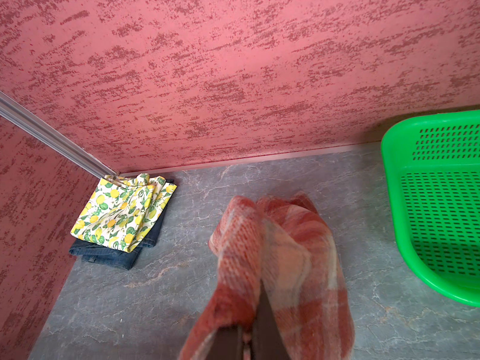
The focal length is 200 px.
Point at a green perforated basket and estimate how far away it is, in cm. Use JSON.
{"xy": [463, 217], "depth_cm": 33.2}
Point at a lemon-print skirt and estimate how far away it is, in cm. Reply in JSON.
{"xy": [121, 211], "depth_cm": 52.8}
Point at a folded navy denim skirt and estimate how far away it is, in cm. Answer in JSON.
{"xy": [108, 255], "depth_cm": 48.7}
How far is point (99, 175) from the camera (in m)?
0.708
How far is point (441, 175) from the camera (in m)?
0.375
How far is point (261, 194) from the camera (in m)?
0.487
